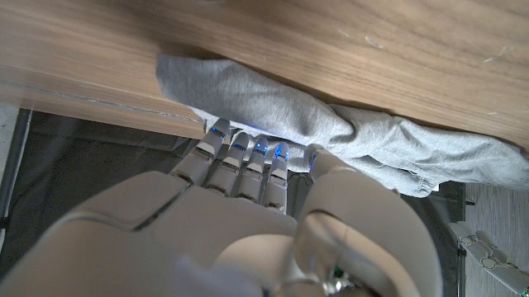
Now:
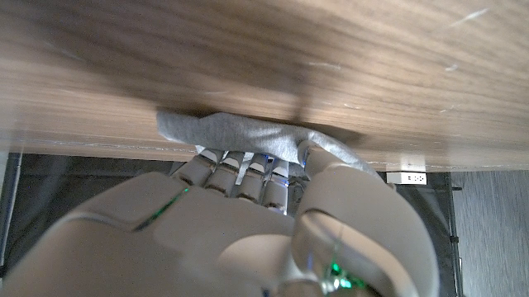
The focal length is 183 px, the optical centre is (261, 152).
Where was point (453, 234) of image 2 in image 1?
[461, 247]
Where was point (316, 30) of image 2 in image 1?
out of view
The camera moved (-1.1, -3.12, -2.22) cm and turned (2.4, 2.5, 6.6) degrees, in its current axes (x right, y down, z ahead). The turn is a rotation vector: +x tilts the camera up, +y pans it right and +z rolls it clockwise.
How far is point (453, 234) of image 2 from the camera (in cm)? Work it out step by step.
Same point in image 1: (461, 247)
Lens distortion: small, but non-square pixels can throw off triangulation
Estimated depth ≈ 82.8 cm
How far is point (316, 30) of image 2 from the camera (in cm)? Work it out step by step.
Same point in image 1: out of view, so can't triangulate
Estimated depth ≈ 6.3 cm
